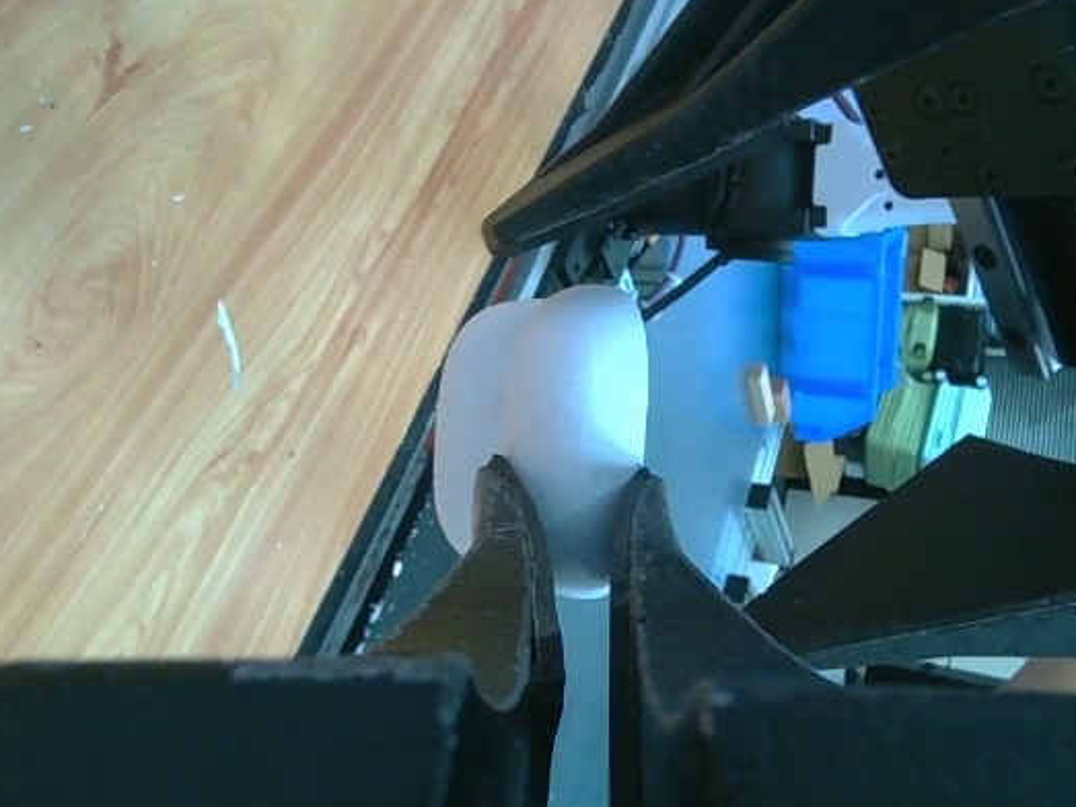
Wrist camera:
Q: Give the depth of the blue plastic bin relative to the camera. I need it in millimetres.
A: 983 mm.
